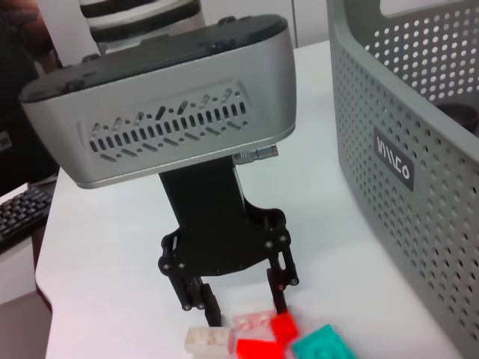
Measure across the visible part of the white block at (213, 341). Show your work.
True size ≈ 3.3 cm
Endpoints: (186, 340), (233, 342)
Size in pixels = √((233 − 186)² + (342 − 340)²) = 47 px
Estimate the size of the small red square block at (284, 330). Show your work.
True size ≈ 2.0 cm
Endpoints: (278, 314), (289, 342)
Size in pixels = √((289 − 278)² + (342 − 314)²) = 30 px
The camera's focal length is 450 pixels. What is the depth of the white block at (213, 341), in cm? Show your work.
Distance from the camera = focal length × true size / size in pixels = 450 × 3.3 / 47 = 31.6 cm
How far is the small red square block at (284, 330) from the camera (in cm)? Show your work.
Distance from the camera = focal length × true size / size in pixels = 450 × 2.0 / 30 = 30.0 cm
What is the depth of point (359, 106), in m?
0.341
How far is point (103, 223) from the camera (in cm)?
45.9
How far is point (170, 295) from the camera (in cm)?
36.5
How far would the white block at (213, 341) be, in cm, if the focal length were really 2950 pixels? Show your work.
Distance from the camera = focal length × true size / size in pixels = 2950 × 3.3 / 47 = 207.1 cm
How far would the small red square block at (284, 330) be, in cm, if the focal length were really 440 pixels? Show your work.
Distance from the camera = focal length × true size / size in pixels = 440 × 2.0 / 30 = 29.3 cm
